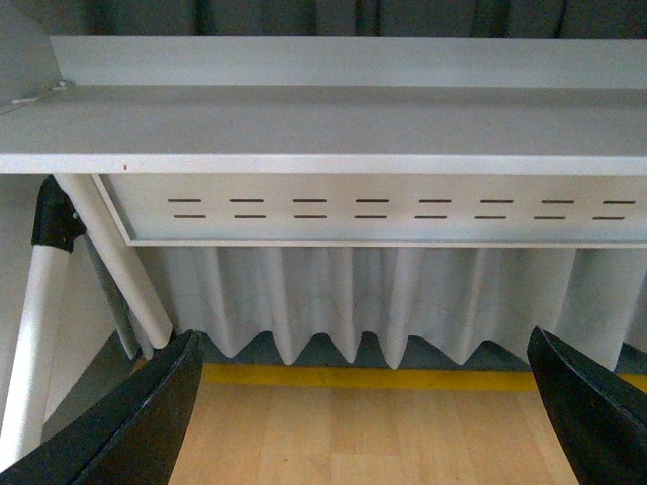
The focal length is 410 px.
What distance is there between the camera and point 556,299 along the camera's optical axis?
668 millimetres

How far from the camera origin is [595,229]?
58.0cm

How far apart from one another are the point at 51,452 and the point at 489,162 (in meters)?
0.375

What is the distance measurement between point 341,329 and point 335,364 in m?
0.126

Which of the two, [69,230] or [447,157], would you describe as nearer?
[447,157]

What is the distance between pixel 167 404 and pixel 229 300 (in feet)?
2.248

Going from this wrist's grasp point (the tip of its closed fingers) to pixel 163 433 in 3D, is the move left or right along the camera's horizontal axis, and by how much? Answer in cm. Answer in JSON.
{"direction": "left", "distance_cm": 4.1}

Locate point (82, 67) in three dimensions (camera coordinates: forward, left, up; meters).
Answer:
(0.537, 0.324, 0.244)

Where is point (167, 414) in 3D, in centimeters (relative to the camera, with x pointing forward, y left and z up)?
(8.1, 3.1, -3.4)

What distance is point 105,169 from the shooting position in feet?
1.218

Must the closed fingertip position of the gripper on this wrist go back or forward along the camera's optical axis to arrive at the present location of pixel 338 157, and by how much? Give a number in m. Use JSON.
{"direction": "forward", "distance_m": 0.259}

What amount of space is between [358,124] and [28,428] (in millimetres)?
486

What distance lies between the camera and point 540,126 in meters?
0.437

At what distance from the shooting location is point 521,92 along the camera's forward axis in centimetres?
53.8

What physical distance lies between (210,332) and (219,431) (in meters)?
0.188

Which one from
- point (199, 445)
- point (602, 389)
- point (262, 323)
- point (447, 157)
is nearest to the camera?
point (602, 389)

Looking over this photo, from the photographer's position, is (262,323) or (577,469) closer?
(577,469)

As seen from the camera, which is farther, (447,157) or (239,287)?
(239,287)

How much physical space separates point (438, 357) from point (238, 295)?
428 millimetres

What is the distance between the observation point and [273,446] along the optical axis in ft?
2.270

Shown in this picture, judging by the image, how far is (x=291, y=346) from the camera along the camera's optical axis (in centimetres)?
76.5

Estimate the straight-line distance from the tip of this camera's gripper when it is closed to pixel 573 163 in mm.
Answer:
358

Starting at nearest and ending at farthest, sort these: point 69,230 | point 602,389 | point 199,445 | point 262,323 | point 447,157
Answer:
point 602,389 < point 447,157 < point 69,230 < point 199,445 < point 262,323

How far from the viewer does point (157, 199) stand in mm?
539

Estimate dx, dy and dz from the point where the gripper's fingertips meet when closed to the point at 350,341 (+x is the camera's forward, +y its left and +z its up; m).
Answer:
(0.659, -0.042, -0.153)

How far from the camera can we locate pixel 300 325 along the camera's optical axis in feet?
2.507

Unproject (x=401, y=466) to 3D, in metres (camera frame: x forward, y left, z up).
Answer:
(0.660, -0.130, -0.359)
